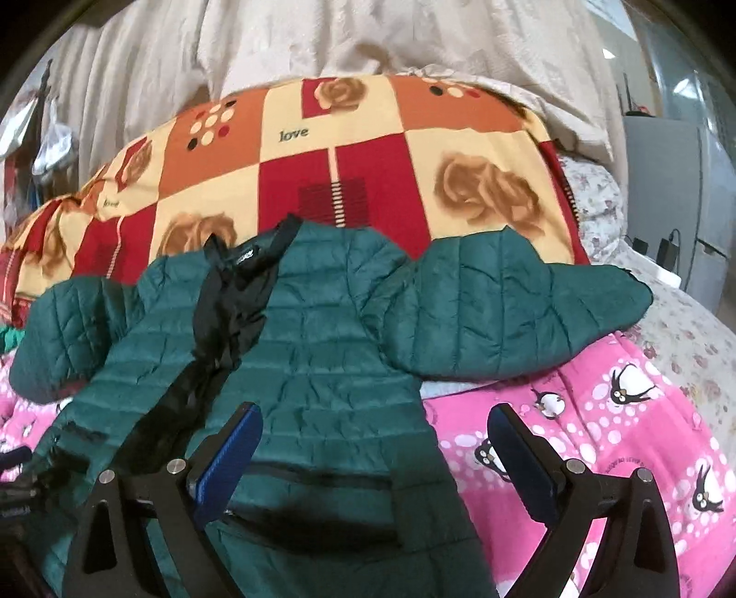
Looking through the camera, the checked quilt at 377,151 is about 415 millimetres away.
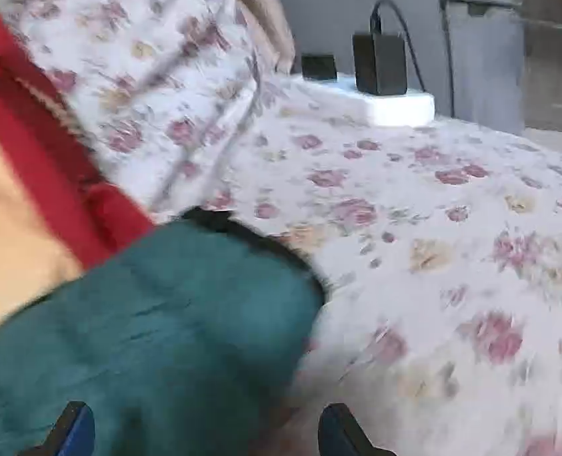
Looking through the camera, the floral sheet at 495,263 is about 241 millimetres away.
